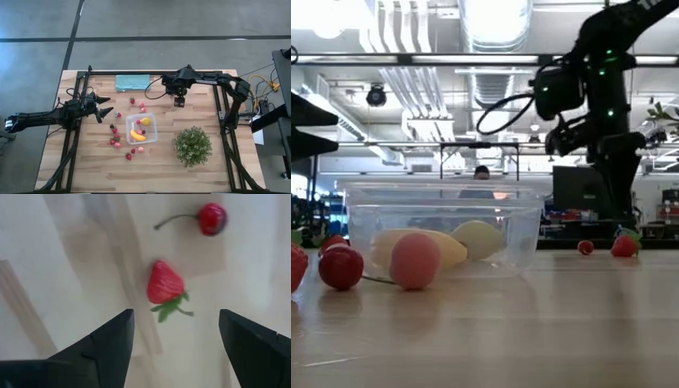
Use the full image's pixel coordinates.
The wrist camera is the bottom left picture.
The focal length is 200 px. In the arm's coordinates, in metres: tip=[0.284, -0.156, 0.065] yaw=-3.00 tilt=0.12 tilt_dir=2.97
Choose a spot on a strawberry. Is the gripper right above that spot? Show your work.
Strawberry: pixel (165, 283)
Where the gripper would land: (166, 275)
Gap right in the image ≈ -0.001 m
Gap up in the image ≈ -0.007 m
Image right, in the arm's axes = (cos(yaw), sin(yaw)) = (cos(-3.00), sin(-3.00)) = (-0.990, -0.141)
Image up, in the arm's axes = (-sin(yaw), cos(yaw)) = (0.141, -0.990)
Move = gap right · image right + gap up · image up = -0.001 · (-0.990, -0.141) + (-0.007) · (0.141, -0.990) = (0.000, 0.007) m
New position = tip + move = (0.284, -0.156) + (0.000, 0.007) = (0.284, -0.149) m
Distance to move = √(0.000² + 0.007²) = 0.007 m
Lined up (within 0.02 m)? 0.007 < 0.02, so yes
